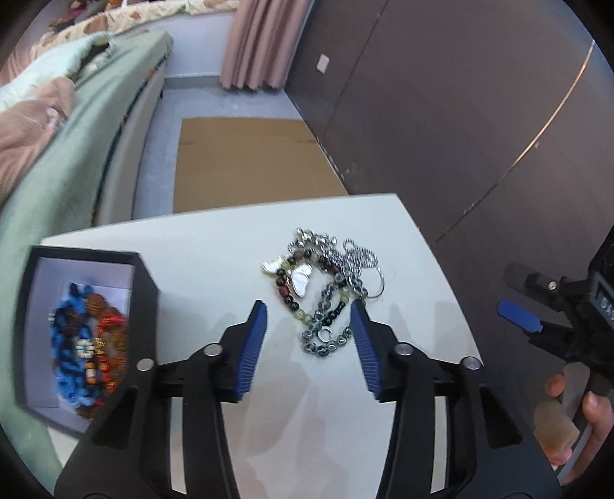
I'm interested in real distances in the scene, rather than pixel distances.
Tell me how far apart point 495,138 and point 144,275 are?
27.14 inches

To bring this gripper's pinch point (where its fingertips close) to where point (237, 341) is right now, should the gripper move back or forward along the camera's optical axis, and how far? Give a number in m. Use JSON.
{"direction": "back", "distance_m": 0.047}

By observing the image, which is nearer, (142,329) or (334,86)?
(142,329)

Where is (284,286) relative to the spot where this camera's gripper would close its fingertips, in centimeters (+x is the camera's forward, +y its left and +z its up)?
(5.7, 1.8, 0.3)

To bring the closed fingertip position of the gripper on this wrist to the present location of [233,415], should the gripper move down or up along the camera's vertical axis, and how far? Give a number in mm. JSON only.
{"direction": "down", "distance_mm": 85}

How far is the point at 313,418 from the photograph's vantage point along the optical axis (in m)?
0.143

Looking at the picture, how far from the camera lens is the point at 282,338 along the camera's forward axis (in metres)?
0.172

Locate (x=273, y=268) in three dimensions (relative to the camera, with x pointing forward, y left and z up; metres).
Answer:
(0.197, 0.029, -0.019)

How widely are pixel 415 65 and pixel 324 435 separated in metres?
0.895

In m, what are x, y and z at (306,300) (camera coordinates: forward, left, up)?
(0.195, 0.000, -0.045)

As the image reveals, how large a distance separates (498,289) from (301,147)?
3.288 feet

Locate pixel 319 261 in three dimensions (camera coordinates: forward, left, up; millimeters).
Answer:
(213, -11, -13)

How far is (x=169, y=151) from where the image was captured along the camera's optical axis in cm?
83.0

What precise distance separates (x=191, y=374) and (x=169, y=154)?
1.028m

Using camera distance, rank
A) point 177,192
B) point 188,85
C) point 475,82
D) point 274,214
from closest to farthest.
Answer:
point 274,214
point 475,82
point 177,192
point 188,85

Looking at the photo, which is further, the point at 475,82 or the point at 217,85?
the point at 217,85

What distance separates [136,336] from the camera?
0.098 m

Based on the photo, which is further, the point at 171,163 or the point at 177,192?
the point at 171,163

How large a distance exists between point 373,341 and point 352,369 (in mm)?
111

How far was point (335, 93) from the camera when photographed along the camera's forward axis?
936 mm

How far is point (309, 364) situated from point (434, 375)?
0.120 m

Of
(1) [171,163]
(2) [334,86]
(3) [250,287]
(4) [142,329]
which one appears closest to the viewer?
(4) [142,329]

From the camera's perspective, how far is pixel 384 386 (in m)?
0.063

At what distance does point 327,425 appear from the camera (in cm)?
14.3

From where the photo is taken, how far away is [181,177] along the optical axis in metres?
0.779

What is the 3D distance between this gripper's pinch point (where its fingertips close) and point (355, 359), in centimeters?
8.7

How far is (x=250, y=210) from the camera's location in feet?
0.740
